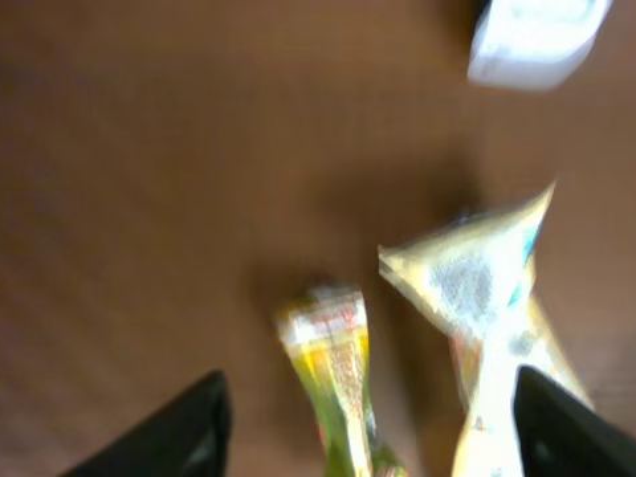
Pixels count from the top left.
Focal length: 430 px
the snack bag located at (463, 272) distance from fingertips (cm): 20.3
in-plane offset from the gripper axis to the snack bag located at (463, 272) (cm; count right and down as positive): 5.9, 7.5
